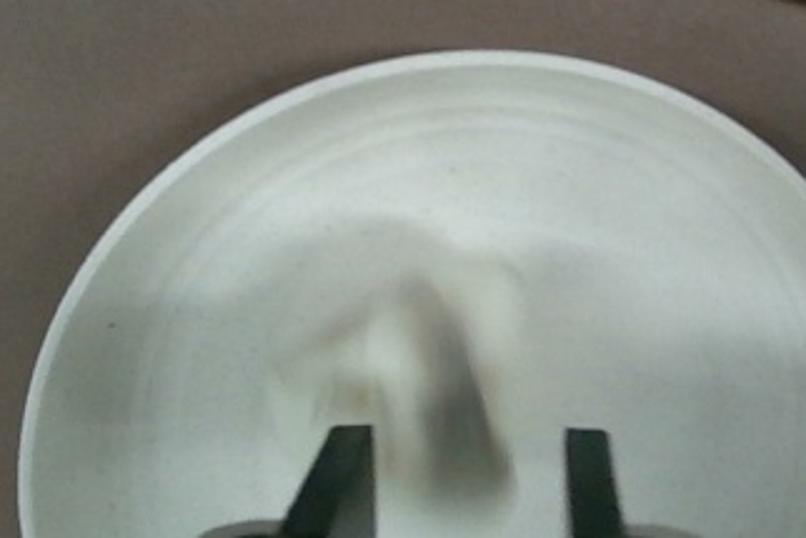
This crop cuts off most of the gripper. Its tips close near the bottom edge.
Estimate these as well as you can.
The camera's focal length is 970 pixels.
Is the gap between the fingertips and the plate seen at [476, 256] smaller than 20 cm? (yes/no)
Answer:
Yes.
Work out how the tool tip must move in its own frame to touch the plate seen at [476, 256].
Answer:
0.1 cm to the left; 3.4 cm up; 6.1 cm forward.
